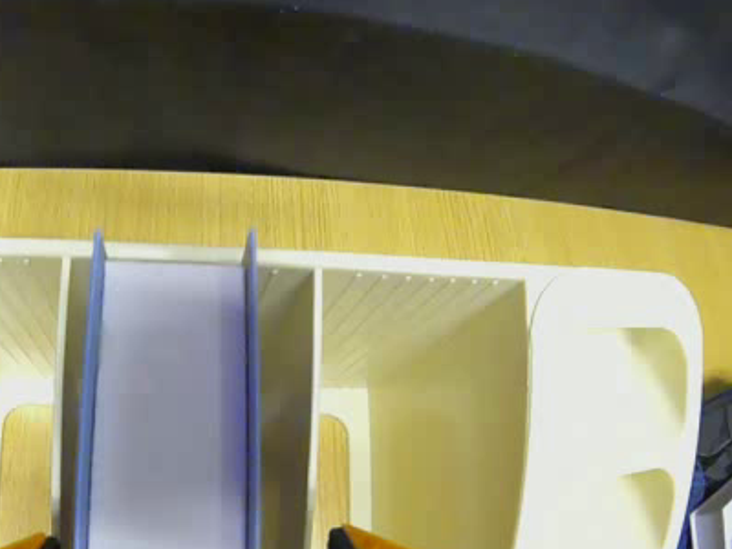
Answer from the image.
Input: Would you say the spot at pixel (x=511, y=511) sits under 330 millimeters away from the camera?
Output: yes
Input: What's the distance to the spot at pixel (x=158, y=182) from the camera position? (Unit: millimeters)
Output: roughly 399 millimeters
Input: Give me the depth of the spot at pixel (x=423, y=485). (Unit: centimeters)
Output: roughly 27.3 centimeters
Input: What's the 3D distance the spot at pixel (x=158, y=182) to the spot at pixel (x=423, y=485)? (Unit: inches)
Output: roughly 11.7 inches
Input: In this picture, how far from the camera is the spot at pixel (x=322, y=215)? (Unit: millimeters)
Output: roughly 428 millimeters
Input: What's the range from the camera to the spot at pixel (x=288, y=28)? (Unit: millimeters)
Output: roughly 291 millimeters
